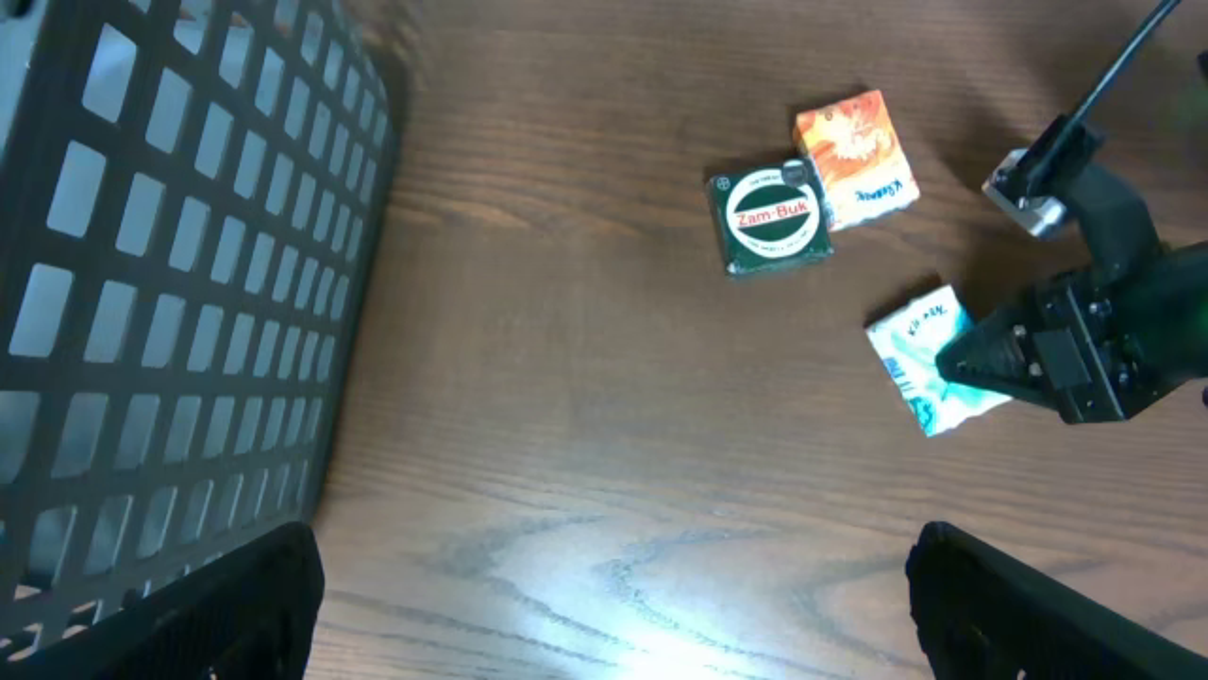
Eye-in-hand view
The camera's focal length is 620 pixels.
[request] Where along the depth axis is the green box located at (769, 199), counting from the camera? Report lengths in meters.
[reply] 0.373 meters
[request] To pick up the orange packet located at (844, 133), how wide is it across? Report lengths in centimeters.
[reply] 4.9 centimeters
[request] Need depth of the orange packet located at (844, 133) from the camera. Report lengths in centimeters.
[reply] 37.2 centimeters
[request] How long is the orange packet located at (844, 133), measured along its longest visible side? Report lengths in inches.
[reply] 2.9 inches
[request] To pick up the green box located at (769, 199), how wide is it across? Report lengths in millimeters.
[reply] 66 millimeters
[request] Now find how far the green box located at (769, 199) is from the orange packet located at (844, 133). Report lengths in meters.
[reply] 0.061 meters
